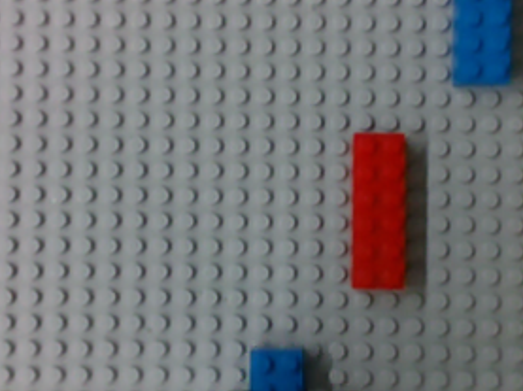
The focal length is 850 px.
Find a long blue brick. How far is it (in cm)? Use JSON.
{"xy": [482, 8], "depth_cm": 26.0}
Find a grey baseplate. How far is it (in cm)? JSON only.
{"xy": [23, 199], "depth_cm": 26.8}
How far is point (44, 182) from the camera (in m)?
0.268
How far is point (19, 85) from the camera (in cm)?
26.9
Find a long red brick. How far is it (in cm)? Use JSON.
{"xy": [380, 210], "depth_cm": 25.7}
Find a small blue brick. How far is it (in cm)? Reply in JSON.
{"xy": [278, 388], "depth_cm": 25.3}
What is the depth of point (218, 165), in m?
0.268
